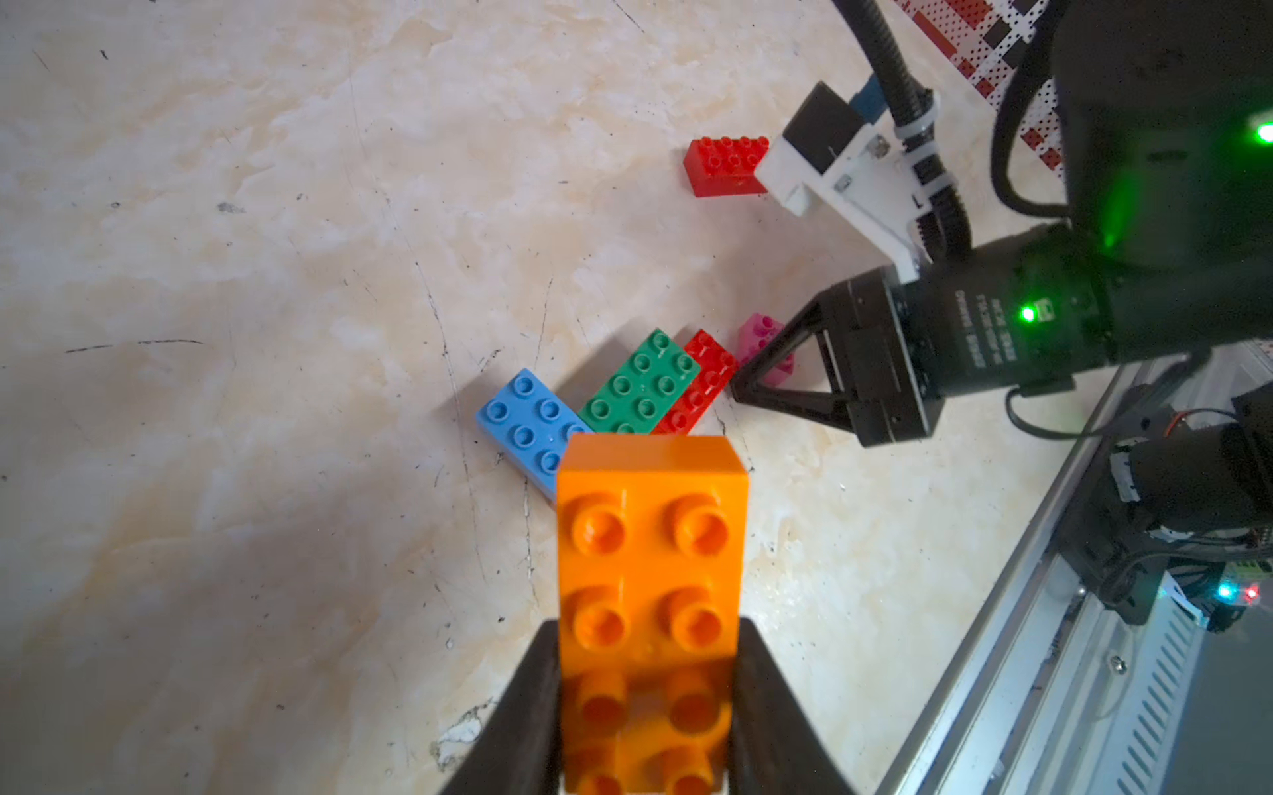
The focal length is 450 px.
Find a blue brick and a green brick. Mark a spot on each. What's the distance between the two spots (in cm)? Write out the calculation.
Blue brick: pixel (528, 421), depth ≈ 20.9 cm
Green brick: pixel (630, 404), depth ≈ 22.7 cm
Difference across the image ≈ 4.8 cm
Depth difference = 22.7 - 20.9 = 1.8 cm
Total distance = √(difference across the image² + depth difference²) = √(4.8² + 1.8²) = 5.1 cm
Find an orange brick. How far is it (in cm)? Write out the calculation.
Pixel: (652, 495)
Edge pixels: (561, 614), (737, 614)
Size in pixels = 737 - 561 = 176 px
Actual size ≈ 3.1 cm
Depth = focal length × actual size / size in pixels = 450 × 3.1 / 176 = 7.9 cm
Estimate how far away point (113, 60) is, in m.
0.243
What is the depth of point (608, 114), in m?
0.329
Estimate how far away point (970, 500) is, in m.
0.301
